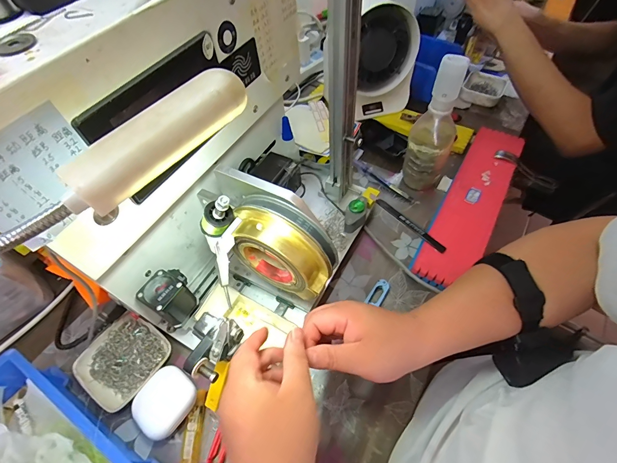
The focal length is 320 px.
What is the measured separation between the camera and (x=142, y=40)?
231 mm

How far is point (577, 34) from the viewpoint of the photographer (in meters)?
0.653

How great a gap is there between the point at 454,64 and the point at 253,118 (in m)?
0.254

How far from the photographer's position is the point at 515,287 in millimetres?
304

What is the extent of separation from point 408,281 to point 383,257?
2.14 inches

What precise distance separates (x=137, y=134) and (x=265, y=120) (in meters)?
0.393

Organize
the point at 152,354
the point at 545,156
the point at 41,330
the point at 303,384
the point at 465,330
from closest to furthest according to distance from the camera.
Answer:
the point at 303,384 < the point at 465,330 < the point at 152,354 < the point at 41,330 < the point at 545,156

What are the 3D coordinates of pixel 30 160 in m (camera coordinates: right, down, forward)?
(-0.174, -0.044, 0.200)

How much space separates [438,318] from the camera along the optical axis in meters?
0.294

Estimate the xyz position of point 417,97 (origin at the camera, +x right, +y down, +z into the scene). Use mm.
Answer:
(236, -289, 692)

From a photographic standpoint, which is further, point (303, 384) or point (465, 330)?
point (465, 330)

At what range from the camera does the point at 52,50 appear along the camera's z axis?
0.195 m

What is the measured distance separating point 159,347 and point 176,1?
0.380 metres

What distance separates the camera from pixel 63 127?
0.209 m

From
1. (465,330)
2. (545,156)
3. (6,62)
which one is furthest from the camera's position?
(545,156)

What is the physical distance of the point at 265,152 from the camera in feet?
1.681

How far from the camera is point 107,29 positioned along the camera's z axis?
0.209 metres

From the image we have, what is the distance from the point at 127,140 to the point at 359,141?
13.37 inches

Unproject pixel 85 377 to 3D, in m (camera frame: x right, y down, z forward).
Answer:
(-0.278, 0.182, 0.399)

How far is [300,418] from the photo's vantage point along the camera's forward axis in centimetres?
24.4

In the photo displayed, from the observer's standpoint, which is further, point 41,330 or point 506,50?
point 506,50

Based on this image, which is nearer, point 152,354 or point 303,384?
point 303,384

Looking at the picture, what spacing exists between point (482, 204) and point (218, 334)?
0.440 meters
